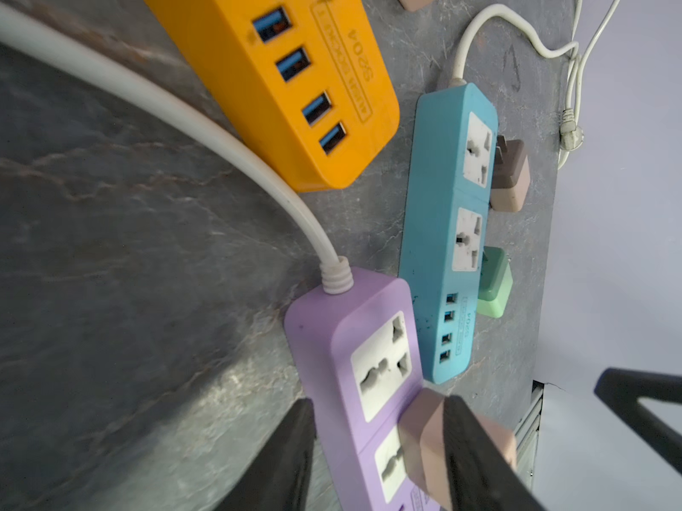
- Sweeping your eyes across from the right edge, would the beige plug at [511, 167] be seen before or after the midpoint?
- before
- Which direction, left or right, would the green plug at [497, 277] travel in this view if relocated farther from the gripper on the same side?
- right
